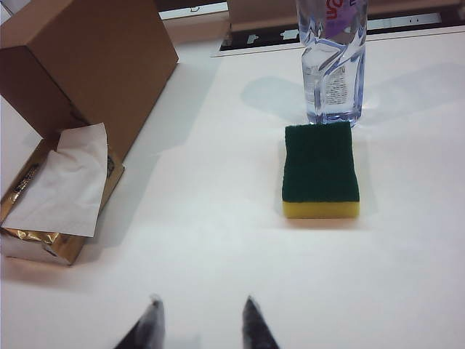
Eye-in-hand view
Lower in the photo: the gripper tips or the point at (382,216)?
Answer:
the gripper tips
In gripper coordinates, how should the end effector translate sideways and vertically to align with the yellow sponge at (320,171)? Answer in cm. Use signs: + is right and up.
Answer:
8.6, -8.5
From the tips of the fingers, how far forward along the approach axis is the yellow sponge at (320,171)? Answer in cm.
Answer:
21.5
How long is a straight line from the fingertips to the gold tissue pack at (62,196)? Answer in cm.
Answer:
30.0
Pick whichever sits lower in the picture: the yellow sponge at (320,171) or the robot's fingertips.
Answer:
the robot's fingertips
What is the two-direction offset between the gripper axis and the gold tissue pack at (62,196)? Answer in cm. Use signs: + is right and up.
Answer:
-17.5, -11.7
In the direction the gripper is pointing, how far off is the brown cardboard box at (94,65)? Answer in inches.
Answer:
13.0
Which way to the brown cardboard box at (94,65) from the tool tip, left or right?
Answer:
left
